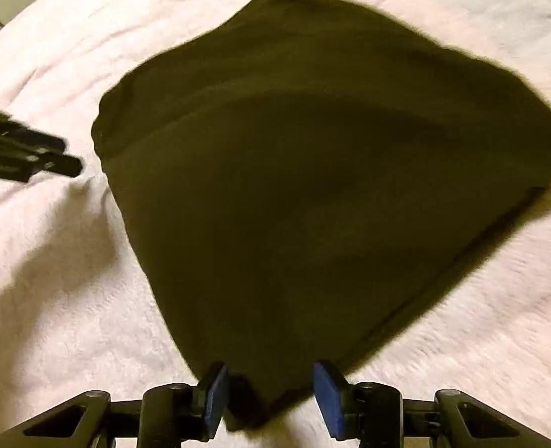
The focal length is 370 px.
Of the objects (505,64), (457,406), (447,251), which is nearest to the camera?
(457,406)

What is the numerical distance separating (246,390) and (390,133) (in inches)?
5.21

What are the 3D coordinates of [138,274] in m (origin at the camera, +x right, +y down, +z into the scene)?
(-0.087, 0.031, 0.222)

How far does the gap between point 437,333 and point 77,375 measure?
0.734 ft

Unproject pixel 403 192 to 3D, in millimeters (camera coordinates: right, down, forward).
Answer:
(56, -15, 154)

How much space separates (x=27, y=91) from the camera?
16.88 inches

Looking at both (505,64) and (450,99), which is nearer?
(450,99)

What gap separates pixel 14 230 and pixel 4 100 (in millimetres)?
316

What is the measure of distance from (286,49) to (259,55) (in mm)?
19

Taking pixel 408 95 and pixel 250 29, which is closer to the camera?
pixel 408 95

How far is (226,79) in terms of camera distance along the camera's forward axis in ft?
0.721

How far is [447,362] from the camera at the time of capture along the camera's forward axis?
0.488ft

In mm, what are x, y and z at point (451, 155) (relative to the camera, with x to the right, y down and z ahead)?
(80, -33, 153)

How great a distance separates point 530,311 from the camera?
0.474 ft

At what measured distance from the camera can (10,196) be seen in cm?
32.7

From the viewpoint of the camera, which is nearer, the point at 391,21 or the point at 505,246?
the point at 505,246

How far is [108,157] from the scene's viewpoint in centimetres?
26.2

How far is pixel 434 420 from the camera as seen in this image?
74mm

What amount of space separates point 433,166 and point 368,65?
75 mm

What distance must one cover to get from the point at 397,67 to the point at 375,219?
91 mm

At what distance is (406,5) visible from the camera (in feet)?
0.839

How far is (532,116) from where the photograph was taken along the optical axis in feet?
0.488

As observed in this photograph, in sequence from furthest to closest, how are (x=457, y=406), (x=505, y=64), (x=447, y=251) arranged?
(x=505, y=64) > (x=447, y=251) > (x=457, y=406)
